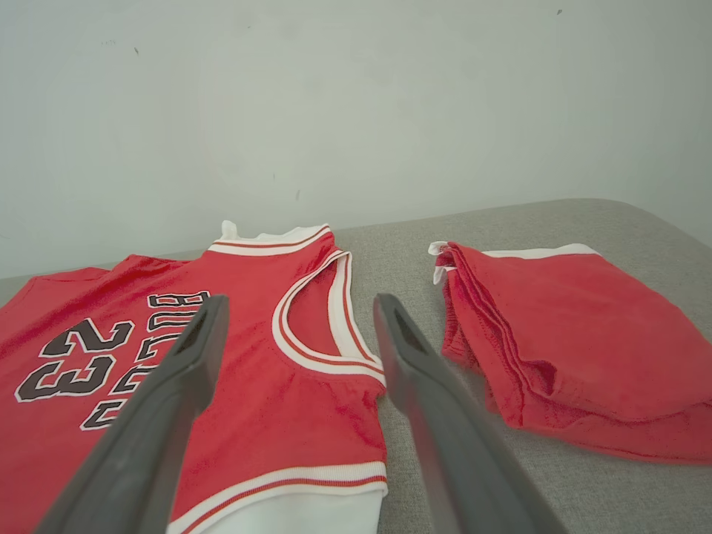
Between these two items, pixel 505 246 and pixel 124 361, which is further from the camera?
pixel 505 246

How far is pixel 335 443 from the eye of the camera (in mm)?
209

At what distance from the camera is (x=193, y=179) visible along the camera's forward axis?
0.556 meters

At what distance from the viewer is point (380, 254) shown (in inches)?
15.31

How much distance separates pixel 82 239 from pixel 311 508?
2.115 feet

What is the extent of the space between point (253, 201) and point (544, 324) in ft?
1.550

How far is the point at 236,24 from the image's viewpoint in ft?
1.481

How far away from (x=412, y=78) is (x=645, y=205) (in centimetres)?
44.9

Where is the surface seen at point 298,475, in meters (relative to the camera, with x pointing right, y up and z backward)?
(-0.031, -0.114, -0.196)

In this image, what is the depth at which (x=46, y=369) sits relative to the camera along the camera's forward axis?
27.4 centimetres

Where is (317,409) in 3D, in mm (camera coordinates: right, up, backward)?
(-25, -91, -230)

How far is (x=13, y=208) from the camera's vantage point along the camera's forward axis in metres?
0.553

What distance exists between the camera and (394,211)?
2.015 ft

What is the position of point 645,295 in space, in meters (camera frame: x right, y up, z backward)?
(0.208, -0.021, -0.283)

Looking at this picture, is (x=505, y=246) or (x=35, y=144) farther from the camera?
(x=35, y=144)

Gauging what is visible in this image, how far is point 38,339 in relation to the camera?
0.998ft

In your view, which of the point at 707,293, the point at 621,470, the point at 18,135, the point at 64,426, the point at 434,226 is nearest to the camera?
the point at 621,470

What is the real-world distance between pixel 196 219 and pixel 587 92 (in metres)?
0.621

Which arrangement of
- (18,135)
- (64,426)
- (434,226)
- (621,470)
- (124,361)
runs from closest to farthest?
1. (621,470)
2. (64,426)
3. (124,361)
4. (434,226)
5. (18,135)

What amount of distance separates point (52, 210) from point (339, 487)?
66.9 centimetres

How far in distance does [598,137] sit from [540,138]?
0.285 feet

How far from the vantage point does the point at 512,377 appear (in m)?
0.208
